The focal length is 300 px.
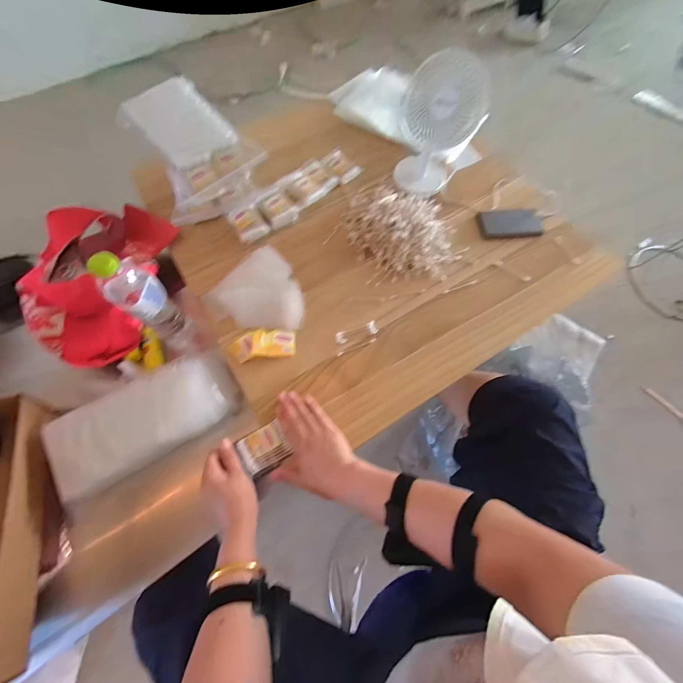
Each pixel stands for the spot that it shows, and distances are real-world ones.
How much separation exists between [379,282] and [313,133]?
47.3cm

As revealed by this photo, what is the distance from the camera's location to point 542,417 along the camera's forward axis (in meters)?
0.433

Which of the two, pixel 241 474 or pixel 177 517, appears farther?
pixel 177 517

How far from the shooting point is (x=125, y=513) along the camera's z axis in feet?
2.054

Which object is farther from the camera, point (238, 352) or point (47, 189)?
point (47, 189)

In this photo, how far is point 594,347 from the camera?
1178 millimetres

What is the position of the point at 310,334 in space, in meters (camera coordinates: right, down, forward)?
(-0.057, -0.013, 0.553)

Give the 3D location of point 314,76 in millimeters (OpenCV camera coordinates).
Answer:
(-157, -1546, 1760)

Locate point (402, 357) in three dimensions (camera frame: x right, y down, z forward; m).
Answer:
(0.111, 0.030, 0.553)

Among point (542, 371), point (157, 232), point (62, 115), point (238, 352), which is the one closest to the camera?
point (238, 352)

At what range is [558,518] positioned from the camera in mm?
385

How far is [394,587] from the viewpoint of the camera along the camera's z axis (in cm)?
49.8

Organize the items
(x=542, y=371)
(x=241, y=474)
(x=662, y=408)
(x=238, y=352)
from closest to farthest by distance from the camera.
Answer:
(x=241, y=474)
(x=238, y=352)
(x=542, y=371)
(x=662, y=408)

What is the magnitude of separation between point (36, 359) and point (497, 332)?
0.948 metres

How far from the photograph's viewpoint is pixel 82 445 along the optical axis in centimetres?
46.2

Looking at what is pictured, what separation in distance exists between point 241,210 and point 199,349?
299 millimetres

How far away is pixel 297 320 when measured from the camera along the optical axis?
0.559m

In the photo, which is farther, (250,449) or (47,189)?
(47,189)

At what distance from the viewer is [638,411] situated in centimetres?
114.8

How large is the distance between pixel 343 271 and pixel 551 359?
678mm

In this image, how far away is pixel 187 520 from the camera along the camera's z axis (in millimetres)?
557

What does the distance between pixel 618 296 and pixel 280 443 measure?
5.276ft

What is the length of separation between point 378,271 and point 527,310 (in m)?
0.290
